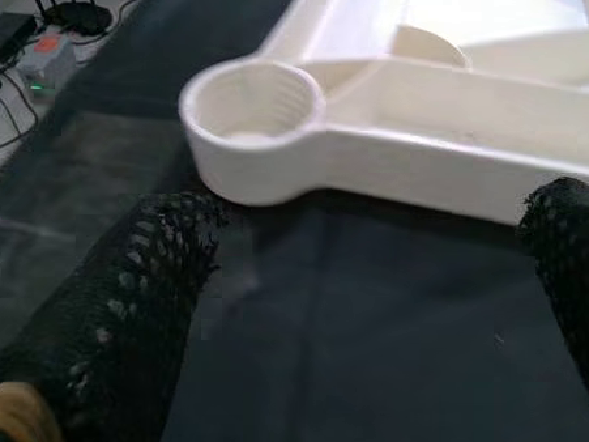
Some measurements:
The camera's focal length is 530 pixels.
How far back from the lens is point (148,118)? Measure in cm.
Around 22.7 cm.

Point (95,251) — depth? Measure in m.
Around 0.078 m.

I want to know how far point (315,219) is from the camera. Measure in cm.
Around 18.9 cm.

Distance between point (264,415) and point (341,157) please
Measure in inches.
Around 3.1 in.

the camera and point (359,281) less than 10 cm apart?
No.

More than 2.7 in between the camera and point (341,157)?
Yes.

